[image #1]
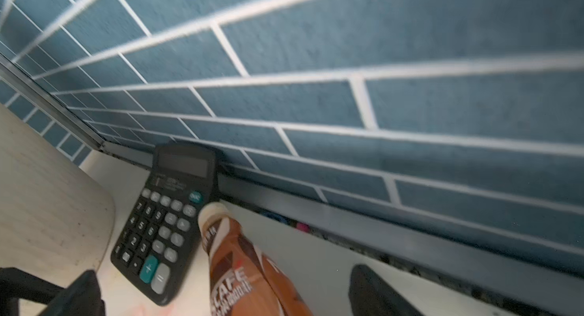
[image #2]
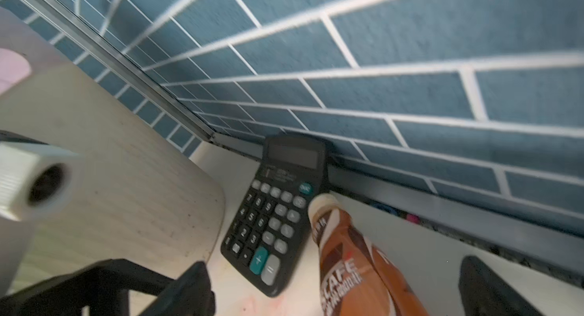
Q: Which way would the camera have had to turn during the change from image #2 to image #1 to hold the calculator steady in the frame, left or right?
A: Left
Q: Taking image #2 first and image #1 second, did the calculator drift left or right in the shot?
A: Left
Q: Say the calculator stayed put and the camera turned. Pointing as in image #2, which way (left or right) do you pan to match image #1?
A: Right
